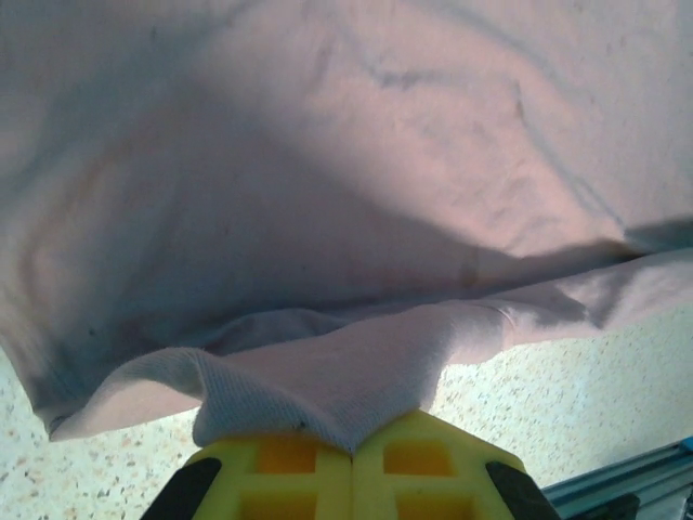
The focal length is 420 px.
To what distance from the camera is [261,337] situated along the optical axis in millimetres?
213

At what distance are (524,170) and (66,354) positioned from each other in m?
0.30

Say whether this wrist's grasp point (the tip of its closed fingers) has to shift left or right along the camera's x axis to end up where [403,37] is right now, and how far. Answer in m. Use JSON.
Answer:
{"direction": "right", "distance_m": 0.031}

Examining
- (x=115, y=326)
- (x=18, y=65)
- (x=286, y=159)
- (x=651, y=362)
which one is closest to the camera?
(x=18, y=65)

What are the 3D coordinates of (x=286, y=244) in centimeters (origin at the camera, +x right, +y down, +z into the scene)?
(-3.2, -0.8, 22.4)

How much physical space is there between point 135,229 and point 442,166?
18.0cm

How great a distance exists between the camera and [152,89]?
17.8 centimetres

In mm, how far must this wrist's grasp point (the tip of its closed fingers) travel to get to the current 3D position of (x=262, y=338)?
128

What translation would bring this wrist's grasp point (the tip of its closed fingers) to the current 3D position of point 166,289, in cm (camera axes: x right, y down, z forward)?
(-8.6, -2.0, 10.5)

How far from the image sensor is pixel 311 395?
0.08 meters

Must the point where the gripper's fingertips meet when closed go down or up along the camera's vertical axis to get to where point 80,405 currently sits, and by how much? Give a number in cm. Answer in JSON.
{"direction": "down", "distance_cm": 3.2}

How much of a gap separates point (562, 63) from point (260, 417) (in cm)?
33.5

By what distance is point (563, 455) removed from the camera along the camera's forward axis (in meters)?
0.43

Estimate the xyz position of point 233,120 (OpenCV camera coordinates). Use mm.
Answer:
(-53, -65, 198)

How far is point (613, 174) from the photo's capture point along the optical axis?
367 mm

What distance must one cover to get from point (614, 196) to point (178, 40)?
1.218 feet

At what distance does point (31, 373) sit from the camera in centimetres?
17.7

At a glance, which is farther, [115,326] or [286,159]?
[286,159]

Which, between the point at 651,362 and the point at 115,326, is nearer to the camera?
the point at 115,326

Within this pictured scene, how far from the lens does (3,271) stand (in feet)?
0.54

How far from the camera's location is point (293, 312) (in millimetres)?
225

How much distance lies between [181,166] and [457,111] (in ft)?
0.56

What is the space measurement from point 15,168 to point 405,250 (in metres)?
0.20

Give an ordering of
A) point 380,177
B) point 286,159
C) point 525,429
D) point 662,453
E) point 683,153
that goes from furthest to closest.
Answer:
1. point 662,453
2. point 683,153
3. point 525,429
4. point 380,177
5. point 286,159

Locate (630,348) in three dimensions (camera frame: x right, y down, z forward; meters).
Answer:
(0.309, 0.097, 0.453)

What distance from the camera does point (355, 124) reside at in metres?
0.23
